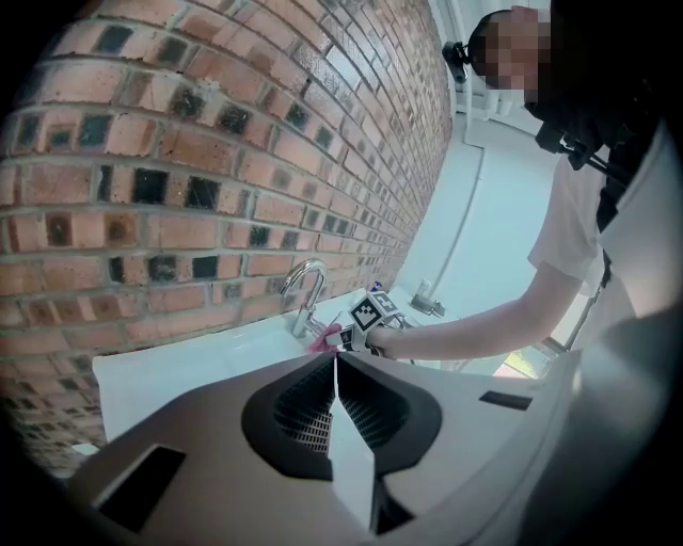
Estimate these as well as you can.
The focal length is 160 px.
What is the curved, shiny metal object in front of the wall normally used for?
It is normally used to let water run into a sink.
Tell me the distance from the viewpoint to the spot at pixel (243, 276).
approximately 312 millimetres
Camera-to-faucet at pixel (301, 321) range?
approximately 442 millimetres
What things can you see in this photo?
I can see a brick wall, a metal faucet, a white sink, a black-and-white patterned marker, a person in a light T-shirt, and a gripper.
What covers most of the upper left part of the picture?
It is a wall of reddish-brown bricks with some darker ones mixed in.
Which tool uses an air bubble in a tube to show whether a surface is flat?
A spirit level
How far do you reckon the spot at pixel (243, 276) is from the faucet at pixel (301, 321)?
approximately 209 millimetres
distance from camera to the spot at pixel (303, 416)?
approximately 67 millimetres
